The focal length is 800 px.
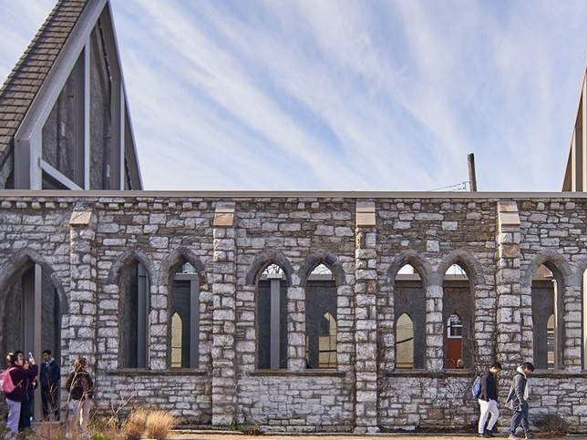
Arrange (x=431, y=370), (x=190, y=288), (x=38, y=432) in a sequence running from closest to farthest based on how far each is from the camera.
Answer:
1. (x=38, y=432)
2. (x=431, y=370)
3. (x=190, y=288)

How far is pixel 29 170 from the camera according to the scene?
64.9ft

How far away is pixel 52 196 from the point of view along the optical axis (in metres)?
18.3

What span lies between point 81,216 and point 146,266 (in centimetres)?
176

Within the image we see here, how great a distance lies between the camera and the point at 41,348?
796 inches

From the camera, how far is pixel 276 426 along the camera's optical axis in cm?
1738

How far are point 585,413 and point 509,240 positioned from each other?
4189 mm

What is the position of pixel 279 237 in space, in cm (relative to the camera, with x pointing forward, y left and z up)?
(1803, 30, -41)

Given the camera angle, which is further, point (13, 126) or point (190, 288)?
point (190, 288)

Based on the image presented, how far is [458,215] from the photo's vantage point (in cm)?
1786

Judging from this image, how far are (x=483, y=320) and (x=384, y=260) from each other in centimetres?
256

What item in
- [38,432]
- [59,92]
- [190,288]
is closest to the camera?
[38,432]

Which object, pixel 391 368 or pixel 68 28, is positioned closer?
pixel 391 368

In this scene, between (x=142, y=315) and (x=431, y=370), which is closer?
(x=431, y=370)

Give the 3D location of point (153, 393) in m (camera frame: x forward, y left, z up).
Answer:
(17.68, 3.08, -3.86)

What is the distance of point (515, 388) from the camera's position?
614 inches

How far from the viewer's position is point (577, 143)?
29.3m

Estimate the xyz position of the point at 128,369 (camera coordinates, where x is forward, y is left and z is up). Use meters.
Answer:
(17.77, 3.64, -3.33)

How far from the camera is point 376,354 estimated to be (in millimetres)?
17342

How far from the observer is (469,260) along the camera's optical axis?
692 inches

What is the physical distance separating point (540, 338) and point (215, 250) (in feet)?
50.9

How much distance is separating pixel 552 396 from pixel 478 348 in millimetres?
1983

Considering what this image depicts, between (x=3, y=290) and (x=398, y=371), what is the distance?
9.00 m
